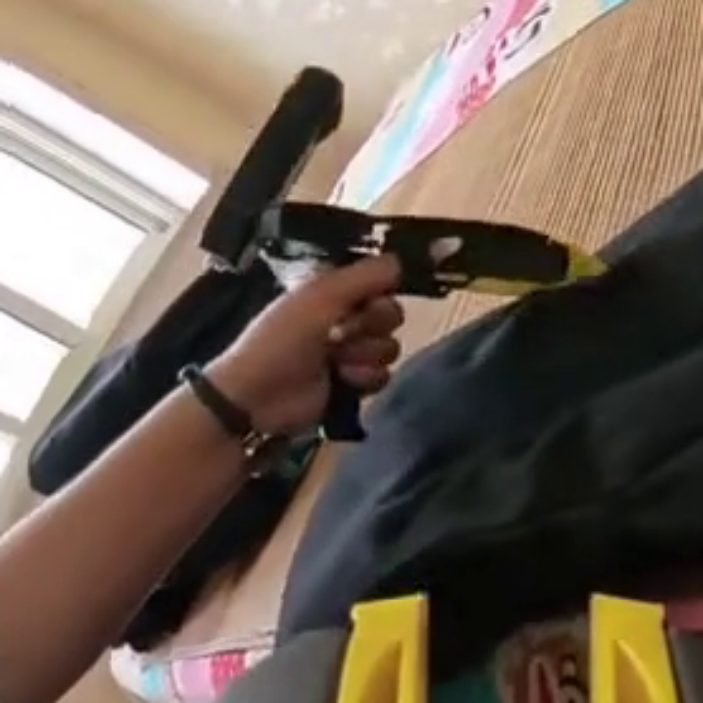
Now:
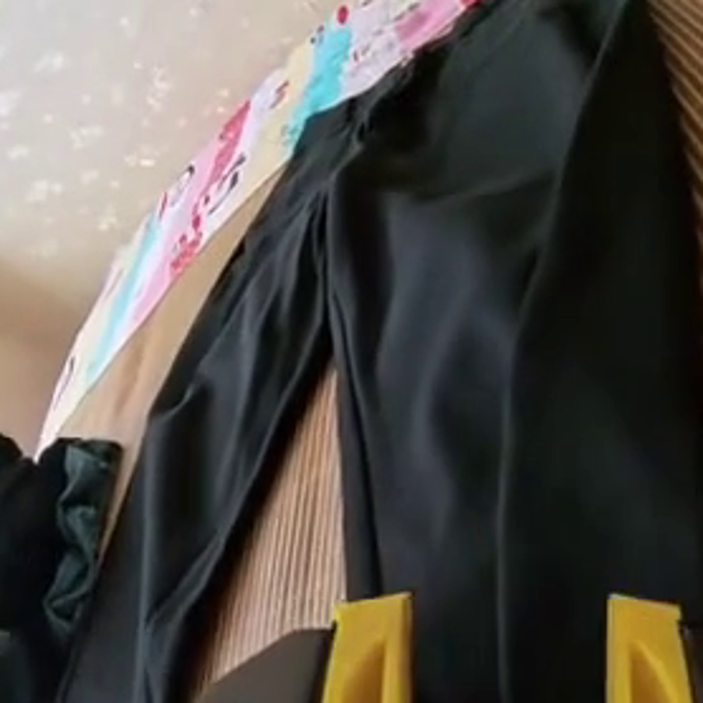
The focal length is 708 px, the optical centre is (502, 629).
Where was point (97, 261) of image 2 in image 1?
[378, 89]
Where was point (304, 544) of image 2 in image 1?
hidden
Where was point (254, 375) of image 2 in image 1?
hidden
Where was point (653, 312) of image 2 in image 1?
out of view
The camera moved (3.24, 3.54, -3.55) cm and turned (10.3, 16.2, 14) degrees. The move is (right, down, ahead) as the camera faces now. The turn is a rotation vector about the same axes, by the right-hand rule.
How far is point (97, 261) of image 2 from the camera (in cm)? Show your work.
Same point in image 1: (378, 89)
Lens distortion: too large to triangulate
Estimated depth ≈ 155.6 cm
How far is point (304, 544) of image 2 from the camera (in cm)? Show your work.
Same point in image 1: hidden, so can't triangulate
Estimated depth ≈ 37.5 cm
